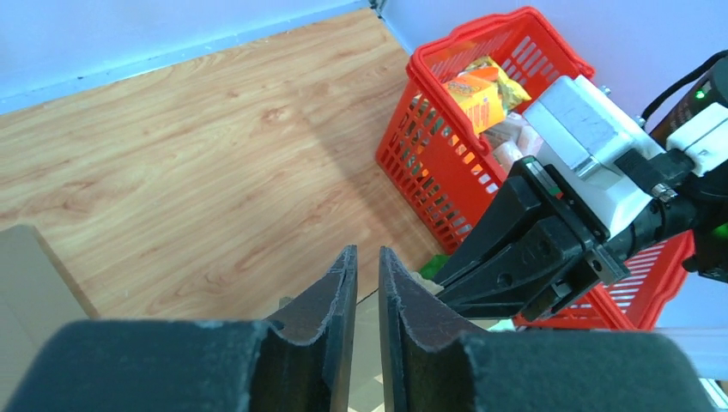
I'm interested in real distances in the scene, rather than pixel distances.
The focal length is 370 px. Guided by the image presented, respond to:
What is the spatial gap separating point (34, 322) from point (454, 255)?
47.0 cm

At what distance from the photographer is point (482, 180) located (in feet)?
1.643

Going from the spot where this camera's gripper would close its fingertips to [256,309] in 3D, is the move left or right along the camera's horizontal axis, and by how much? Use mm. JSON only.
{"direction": "left", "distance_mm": 157}

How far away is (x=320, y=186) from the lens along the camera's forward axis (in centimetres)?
61.8

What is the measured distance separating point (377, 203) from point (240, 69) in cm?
33.6

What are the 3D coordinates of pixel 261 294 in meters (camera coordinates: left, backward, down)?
(0.154, -0.521, 0.120)

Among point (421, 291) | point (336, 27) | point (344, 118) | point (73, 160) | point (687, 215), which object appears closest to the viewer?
point (421, 291)

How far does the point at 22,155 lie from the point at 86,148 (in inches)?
2.65

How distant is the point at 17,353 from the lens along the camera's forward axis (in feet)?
1.307

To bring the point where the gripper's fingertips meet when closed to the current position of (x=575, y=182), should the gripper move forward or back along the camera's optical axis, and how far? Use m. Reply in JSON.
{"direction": "forward", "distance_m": 0.036}

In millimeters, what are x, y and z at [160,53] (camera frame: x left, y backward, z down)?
(343, -599, -254)

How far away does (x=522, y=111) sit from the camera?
69.7 centimetres

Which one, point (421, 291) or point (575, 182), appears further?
point (575, 182)

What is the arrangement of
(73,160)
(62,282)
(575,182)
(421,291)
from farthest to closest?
1. (73,160)
2. (62,282)
3. (575,182)
4. (421,291)

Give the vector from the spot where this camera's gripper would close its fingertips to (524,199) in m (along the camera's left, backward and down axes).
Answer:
(-0.082, -0.044, -0.023)

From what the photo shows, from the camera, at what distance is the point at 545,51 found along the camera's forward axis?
2.055ft

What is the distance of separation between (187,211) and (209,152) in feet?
0.334

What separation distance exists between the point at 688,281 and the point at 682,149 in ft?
2.441

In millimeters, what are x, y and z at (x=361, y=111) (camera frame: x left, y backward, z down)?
(17, -712, -189)

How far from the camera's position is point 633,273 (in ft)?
1.770

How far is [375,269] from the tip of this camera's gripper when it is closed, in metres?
0.457

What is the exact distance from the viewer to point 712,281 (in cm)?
65.3

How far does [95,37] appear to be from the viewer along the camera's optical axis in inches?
20.07

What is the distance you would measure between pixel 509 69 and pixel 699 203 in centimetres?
54.5

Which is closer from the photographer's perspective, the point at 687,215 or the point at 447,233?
the point at 687,215

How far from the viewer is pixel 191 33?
610 mm

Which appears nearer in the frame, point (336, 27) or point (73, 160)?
point (73, 160)
